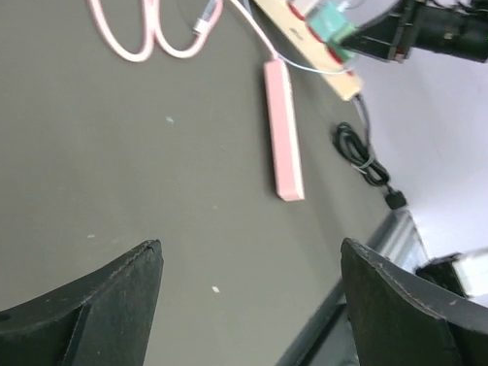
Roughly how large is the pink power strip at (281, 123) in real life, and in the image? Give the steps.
True size ≈ 20.6 cm
Edge pixels: (274, 59), (291, 200)
Size in the image = sqrt((291 - 274)^2 + (200 - 59)^2) = 142 px
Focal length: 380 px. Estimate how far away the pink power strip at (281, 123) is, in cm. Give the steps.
Distance from the camera = focal length * true size / size in the image = 380 * 20.6 / 142 = 55.1 cm
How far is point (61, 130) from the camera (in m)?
0.312
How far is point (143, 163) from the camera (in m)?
0.365
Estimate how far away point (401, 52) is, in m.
0.535
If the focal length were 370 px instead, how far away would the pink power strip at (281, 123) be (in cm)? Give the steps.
Distance from the camera = focal length * true size / size in the image = 370 * 20.6 / 142 = 53.7 cm
